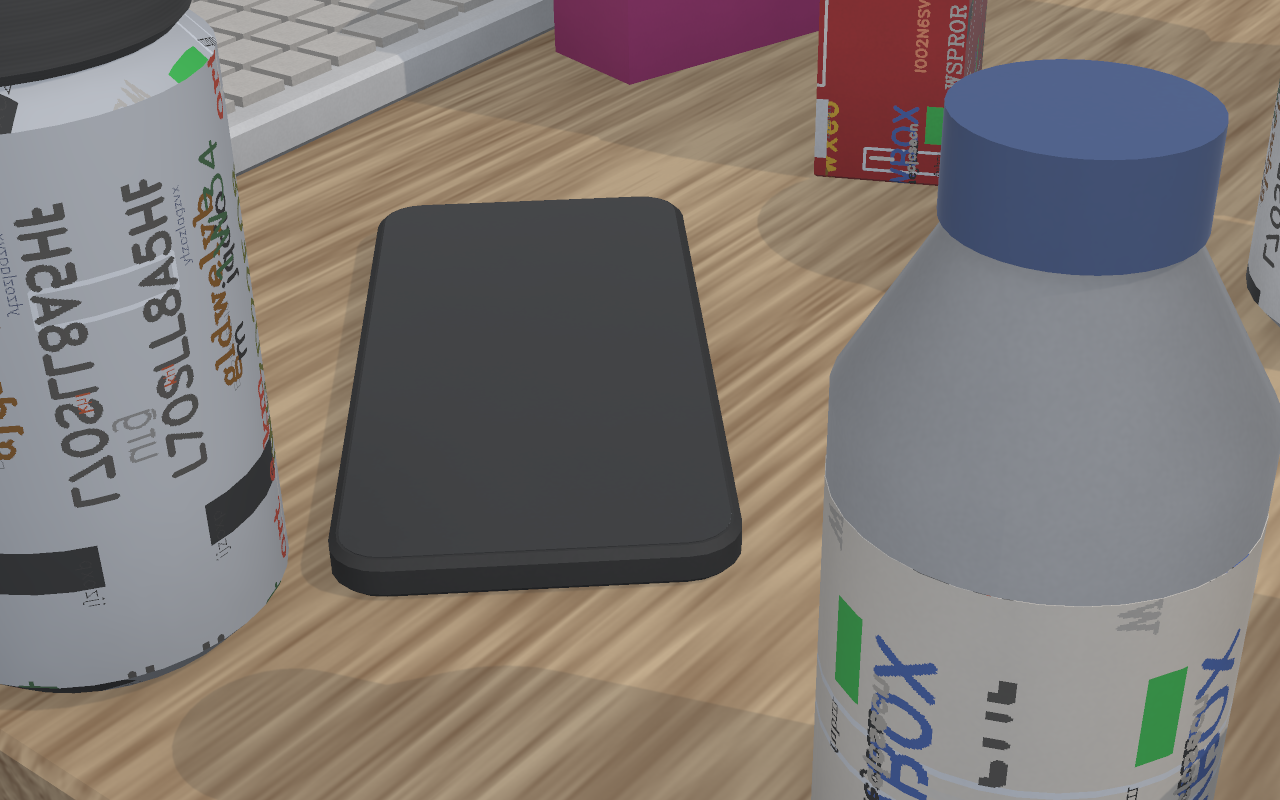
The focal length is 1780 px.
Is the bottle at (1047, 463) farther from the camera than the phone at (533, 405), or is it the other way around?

phone

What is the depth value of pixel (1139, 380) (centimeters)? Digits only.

18.8

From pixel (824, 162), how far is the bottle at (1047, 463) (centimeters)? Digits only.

28.8

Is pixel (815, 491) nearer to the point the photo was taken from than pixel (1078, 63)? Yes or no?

no

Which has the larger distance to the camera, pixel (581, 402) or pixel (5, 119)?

pixel (581, 402)

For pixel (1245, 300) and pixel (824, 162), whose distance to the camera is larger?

pixel (824, 162)

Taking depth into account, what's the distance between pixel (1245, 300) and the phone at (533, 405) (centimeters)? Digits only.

16.9

